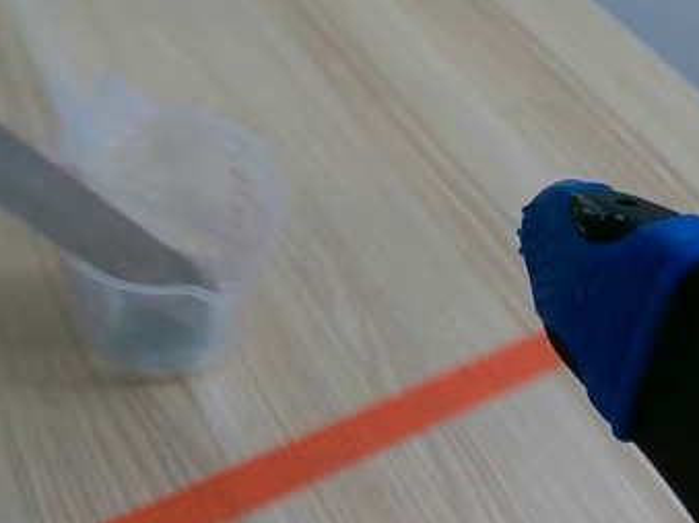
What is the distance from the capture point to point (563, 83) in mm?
527

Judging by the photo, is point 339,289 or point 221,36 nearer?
point 339,289

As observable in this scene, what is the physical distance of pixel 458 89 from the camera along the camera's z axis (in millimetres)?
505

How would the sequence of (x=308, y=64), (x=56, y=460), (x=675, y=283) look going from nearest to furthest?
(x=675, y=283) < (x=56, y=460) < (x=308, y=64)

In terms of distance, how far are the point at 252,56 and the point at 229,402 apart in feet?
0.763

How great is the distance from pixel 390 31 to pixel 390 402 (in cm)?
26.7

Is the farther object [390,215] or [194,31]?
[194,31]

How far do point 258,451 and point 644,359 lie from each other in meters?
0.266

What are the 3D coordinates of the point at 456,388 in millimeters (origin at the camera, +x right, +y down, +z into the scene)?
(48, 57, 379)

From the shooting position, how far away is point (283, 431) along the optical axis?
0.351 meters

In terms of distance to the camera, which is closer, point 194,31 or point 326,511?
point 326,511

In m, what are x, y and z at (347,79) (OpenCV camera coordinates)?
(-0.002, -0.112, 0.492)

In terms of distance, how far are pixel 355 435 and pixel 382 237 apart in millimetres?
111

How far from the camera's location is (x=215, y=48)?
1.601 ft

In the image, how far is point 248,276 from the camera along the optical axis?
15.12 inches

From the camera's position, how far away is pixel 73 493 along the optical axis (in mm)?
317

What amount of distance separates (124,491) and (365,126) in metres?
0.247

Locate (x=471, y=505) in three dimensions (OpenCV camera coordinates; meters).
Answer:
(0.049, 0.100, 0.349)

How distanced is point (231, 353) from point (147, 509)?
0.079 metres

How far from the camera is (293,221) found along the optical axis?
419 millimetres

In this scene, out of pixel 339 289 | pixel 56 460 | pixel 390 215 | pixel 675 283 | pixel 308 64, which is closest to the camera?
pixel 675 283

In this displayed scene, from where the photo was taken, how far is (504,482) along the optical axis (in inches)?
14.08

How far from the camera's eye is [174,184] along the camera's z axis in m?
0.357
